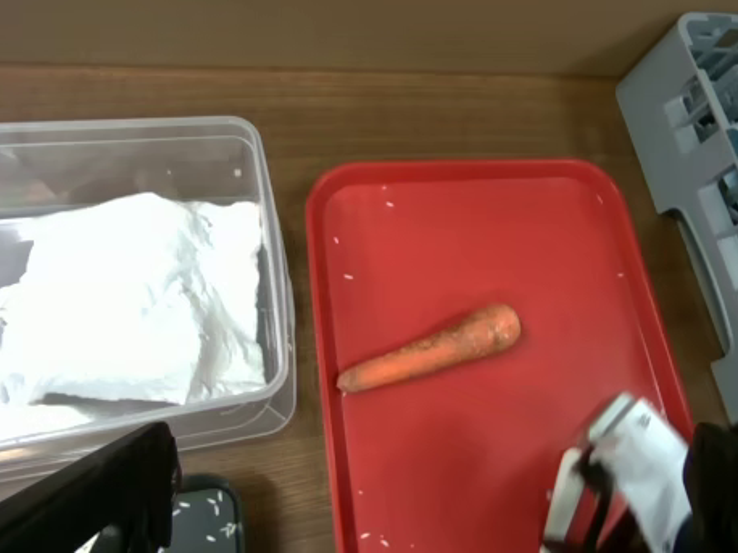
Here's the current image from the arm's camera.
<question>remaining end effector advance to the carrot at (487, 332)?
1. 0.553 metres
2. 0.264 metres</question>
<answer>2. 0.264 metres</answer>
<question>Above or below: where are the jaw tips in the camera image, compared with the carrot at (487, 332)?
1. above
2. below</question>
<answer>2. below</answer>
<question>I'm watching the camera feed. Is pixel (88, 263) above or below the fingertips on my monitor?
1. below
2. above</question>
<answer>2. above</answer>
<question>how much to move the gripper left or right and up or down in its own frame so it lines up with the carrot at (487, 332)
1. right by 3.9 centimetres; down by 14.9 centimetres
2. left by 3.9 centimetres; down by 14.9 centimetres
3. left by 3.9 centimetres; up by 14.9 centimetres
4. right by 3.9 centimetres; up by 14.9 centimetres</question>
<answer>1. right by 3.9 centimetres; down by 14.9 centimetres</answer>
